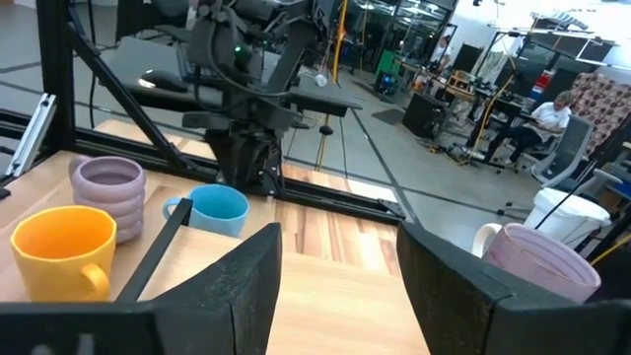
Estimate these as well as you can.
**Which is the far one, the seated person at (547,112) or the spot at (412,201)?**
The seated person at (547,112)

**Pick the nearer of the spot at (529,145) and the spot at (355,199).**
The spot at (355,199)

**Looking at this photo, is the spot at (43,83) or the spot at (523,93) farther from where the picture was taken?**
The spot at (523,93)

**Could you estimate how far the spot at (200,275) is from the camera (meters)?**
0.07 meters

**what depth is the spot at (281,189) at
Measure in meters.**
0.69 meters

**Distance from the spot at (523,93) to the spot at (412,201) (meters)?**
2.77 meters

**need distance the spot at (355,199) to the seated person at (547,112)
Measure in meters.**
3.95 meters

